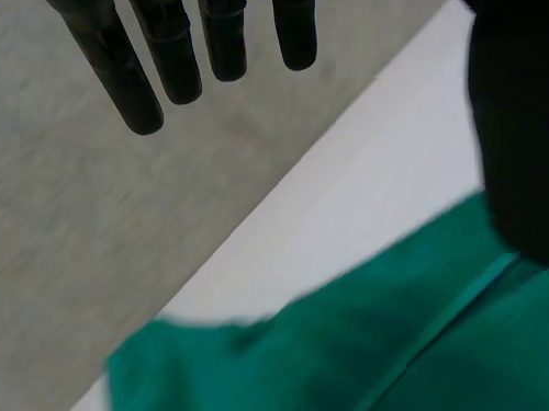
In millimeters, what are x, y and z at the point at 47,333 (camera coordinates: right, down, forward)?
(-281, 160, 551)

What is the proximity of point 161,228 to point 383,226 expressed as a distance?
13.77 inches

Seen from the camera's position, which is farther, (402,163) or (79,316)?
(79,316)

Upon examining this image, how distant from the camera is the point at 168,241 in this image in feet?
1.994

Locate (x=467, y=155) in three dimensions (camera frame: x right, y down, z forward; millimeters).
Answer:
(159, -42, 345)

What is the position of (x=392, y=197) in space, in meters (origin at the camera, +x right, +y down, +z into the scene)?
(0.106, -0.007, 0.379)

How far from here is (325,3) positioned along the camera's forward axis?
2.288 feet

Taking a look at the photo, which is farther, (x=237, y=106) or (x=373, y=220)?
(x=237, y=106)

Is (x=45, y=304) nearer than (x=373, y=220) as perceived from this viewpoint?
No

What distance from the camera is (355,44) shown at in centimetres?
72.4

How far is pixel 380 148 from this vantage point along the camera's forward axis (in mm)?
484

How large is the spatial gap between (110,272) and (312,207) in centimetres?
28.6

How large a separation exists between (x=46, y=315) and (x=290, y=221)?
1.069 feet

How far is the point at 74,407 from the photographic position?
1.847 feet

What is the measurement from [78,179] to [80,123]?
7.1 centimetres

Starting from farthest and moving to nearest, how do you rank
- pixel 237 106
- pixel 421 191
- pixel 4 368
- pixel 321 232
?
pixel 237 106 → pixel 4 368 → pixel 321 232 → pixel 421 191

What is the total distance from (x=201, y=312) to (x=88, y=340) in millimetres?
183

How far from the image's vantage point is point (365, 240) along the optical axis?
14.14 inches

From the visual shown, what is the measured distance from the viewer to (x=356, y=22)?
72.3 cm

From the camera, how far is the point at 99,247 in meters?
0.572

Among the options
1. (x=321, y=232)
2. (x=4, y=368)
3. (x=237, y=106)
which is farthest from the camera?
(x=237, y=106)

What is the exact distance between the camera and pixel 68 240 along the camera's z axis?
557mm

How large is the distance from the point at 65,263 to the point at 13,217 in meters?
0.080
